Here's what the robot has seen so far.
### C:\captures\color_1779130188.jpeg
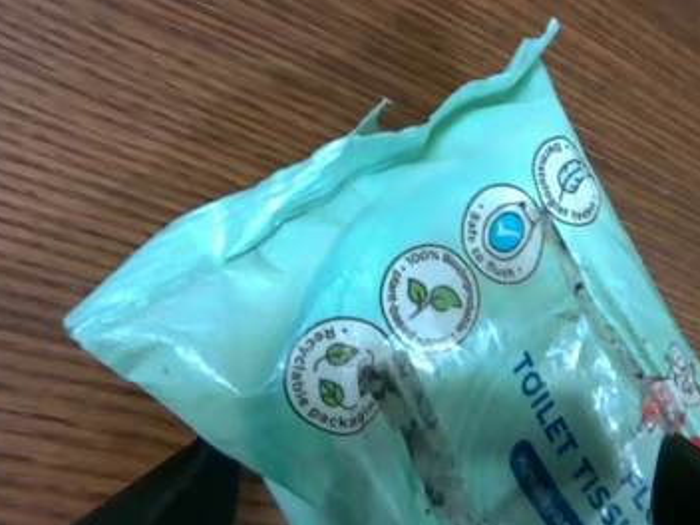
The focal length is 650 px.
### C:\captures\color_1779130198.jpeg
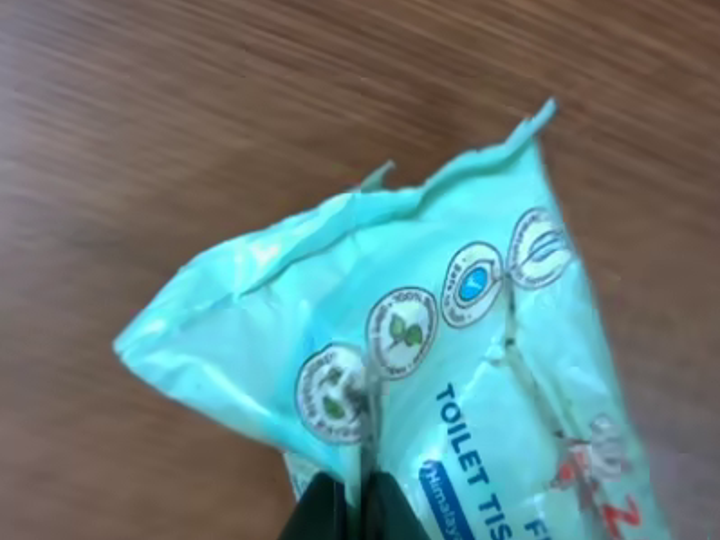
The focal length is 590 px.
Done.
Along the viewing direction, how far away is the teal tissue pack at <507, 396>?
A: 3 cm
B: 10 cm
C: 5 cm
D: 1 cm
B
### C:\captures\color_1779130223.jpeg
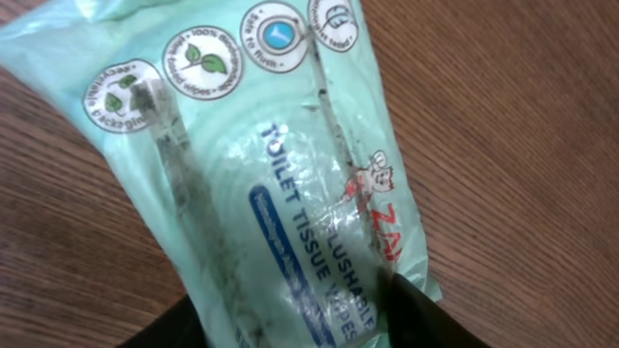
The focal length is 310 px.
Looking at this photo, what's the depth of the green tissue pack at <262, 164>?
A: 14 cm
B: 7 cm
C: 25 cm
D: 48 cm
B
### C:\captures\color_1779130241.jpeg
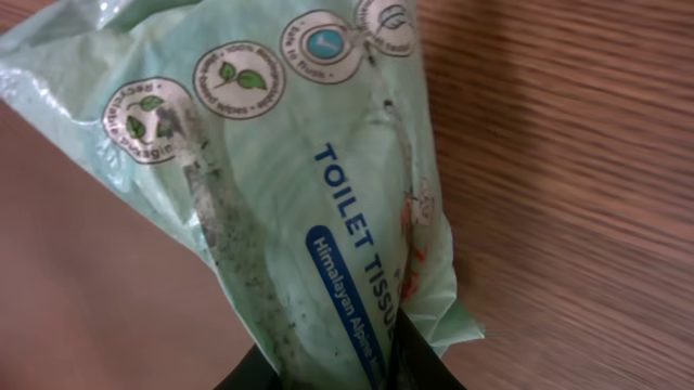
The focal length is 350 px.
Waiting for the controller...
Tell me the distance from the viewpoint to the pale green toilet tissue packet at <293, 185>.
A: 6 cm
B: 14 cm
A
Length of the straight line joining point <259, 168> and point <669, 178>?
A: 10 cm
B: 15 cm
A
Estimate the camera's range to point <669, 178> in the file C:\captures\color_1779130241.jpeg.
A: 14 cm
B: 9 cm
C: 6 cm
B
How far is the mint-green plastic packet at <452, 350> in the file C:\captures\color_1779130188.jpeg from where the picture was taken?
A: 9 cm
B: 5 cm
A
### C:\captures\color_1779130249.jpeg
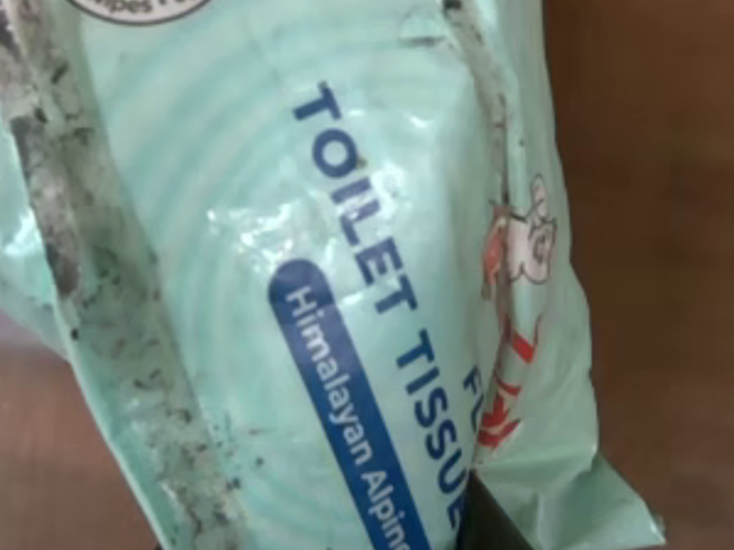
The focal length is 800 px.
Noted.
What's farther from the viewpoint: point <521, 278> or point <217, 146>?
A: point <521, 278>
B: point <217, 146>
A
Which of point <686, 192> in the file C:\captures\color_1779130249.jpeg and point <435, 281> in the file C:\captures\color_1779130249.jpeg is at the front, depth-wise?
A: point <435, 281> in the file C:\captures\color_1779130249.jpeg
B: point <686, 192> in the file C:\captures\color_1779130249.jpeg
A
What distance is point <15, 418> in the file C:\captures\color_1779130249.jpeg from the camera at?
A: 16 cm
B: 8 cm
A
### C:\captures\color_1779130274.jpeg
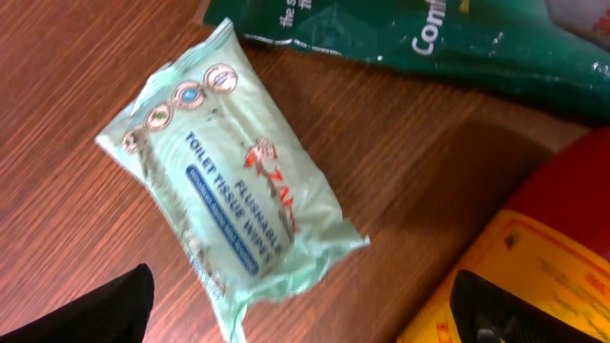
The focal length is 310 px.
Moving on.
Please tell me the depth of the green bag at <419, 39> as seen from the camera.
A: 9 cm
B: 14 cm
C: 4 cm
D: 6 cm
B
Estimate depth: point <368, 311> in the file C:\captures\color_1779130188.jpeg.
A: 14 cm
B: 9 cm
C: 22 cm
B
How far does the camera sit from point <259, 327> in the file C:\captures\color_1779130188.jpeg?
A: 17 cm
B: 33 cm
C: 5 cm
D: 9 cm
D
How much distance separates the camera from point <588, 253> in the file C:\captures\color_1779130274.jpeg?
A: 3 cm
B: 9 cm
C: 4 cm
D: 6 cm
B
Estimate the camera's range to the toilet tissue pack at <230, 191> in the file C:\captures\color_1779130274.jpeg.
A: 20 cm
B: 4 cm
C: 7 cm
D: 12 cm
D
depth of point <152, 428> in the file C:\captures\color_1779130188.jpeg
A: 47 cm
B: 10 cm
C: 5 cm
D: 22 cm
B
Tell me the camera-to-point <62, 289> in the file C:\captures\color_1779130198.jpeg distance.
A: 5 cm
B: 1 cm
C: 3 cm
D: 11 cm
D
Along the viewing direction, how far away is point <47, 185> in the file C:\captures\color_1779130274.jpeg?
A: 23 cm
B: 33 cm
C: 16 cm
C
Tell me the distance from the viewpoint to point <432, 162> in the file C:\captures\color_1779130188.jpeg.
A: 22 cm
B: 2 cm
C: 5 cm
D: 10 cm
D
